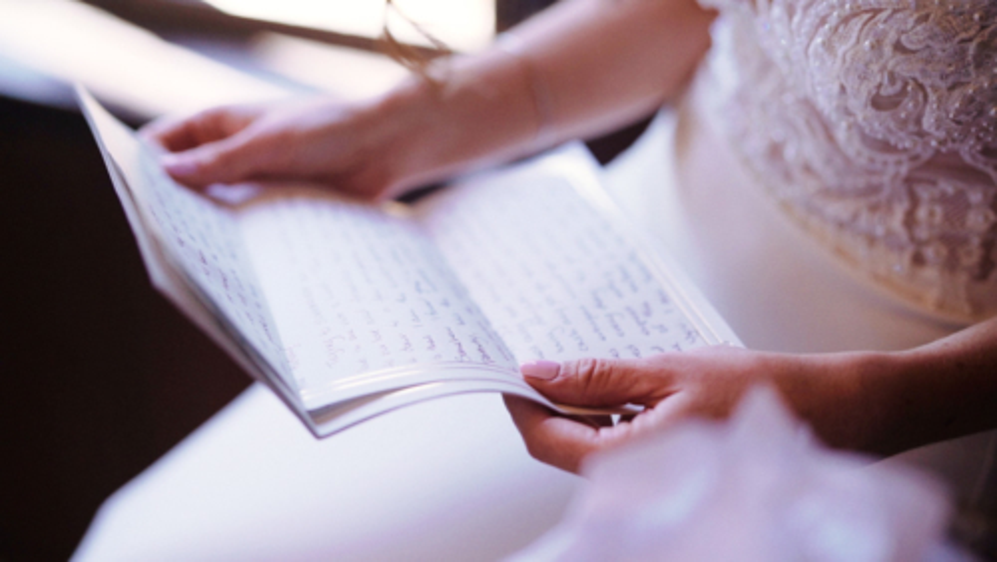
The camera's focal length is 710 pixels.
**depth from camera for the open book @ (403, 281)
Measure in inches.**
11.5 in.

